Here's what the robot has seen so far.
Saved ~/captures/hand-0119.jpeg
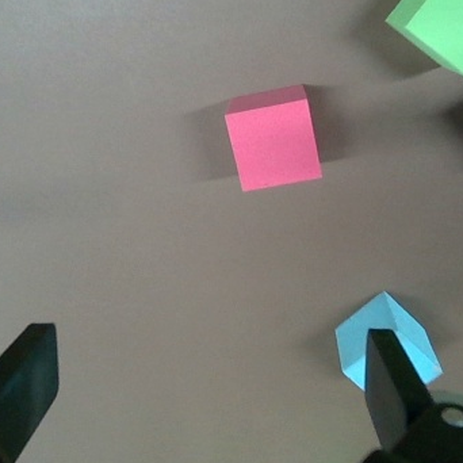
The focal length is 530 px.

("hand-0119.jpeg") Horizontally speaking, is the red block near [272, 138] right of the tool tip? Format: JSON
{"result": true}
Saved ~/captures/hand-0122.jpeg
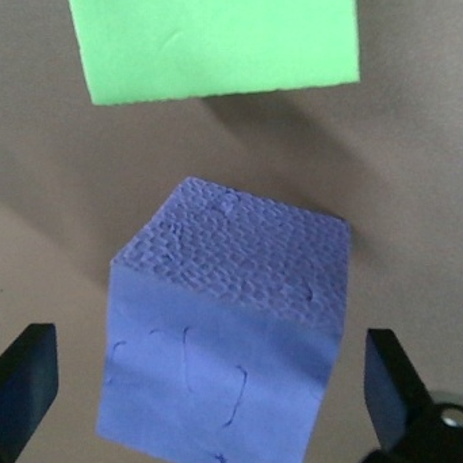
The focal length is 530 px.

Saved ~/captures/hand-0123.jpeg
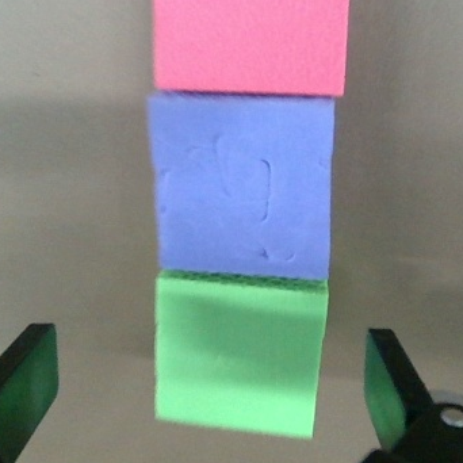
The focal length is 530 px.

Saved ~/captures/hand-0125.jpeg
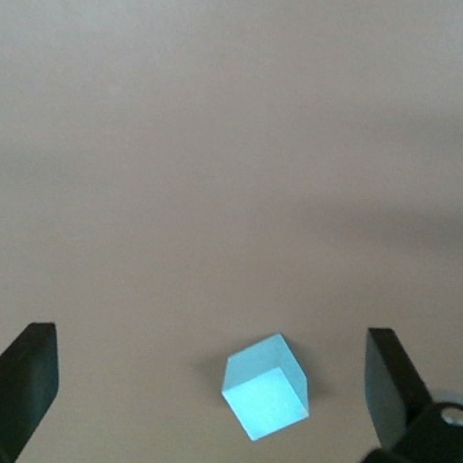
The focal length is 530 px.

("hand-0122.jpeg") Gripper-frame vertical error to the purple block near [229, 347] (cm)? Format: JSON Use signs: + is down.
{"down_cm": -1.7}
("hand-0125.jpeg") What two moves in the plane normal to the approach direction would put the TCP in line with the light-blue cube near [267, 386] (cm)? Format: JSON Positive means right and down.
{"right_cm": 3.0, "down_cm": 17.7}
